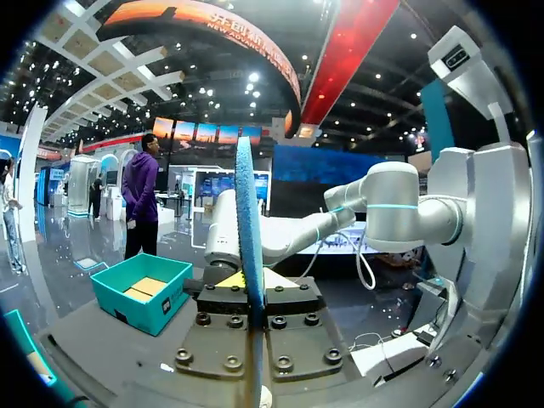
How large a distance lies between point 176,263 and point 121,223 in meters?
4.957

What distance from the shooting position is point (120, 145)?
4743mm

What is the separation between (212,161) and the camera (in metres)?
6.194

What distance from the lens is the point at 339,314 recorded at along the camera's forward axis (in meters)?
1.549

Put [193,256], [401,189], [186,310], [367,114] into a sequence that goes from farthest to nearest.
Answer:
[367,114] > [193,256] > [186,310] > [401,189]

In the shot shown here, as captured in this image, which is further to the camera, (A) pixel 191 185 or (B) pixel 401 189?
(A) pixel 191 185

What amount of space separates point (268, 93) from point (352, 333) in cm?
606.4

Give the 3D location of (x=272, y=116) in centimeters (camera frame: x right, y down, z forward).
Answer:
(29.9, -323.2, 628.0)

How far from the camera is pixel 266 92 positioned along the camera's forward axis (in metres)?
4.924

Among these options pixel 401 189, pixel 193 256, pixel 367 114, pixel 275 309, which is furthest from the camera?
pixel 367 114

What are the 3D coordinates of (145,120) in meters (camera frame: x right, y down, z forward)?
(-4.972, -3.442, 5.772)

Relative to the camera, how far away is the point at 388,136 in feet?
19.385

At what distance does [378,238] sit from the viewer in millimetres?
289

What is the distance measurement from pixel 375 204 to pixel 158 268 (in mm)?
914

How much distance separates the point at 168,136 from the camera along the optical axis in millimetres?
5883

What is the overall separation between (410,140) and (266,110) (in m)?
5.704

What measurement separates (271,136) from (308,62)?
123.45 inches

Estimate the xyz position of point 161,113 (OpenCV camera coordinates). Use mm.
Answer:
(-4098, -3556, 5719)

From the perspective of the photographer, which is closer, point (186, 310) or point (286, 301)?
point (286, 301)

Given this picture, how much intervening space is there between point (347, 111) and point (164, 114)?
7.076 meters

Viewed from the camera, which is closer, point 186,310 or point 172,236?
point 186,310

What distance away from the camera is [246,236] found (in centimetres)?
8.2

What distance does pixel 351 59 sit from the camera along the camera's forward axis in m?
2.912
